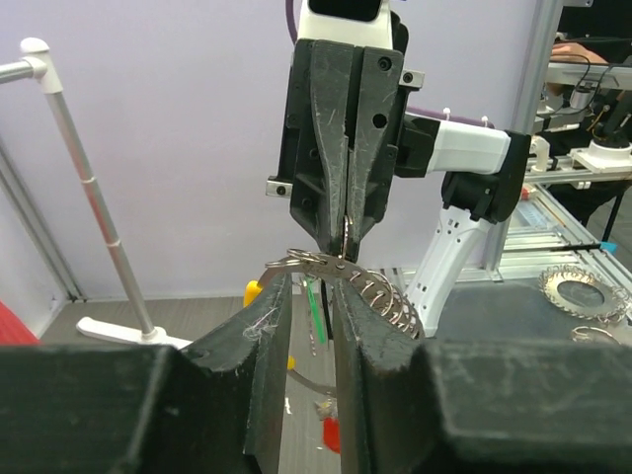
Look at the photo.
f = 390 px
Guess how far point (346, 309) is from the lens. ~10.5 cm
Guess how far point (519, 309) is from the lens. ~79.6 cm
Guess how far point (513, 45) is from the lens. ~65.9 cm
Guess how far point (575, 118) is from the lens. ~87.2 cm
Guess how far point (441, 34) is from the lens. ~65.1 cm
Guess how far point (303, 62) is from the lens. ~21.4 cm
